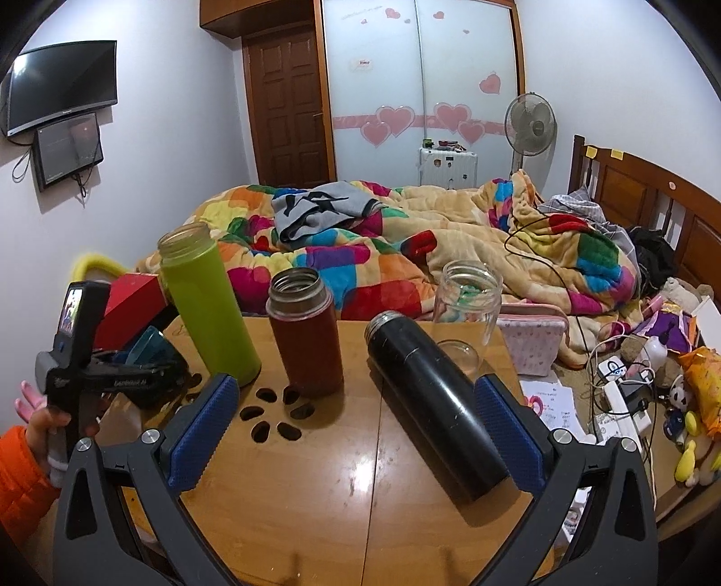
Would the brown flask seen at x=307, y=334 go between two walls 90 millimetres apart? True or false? true
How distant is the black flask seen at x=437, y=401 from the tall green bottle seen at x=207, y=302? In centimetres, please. 22.0 centimetres
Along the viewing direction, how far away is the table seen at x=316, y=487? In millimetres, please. 199 millimetres
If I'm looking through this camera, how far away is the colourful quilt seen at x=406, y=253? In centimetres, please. 67.4 centimetres
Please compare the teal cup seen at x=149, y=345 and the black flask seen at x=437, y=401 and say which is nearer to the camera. the black flask
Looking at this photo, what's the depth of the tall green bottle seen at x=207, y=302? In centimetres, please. 23.4 centimetres
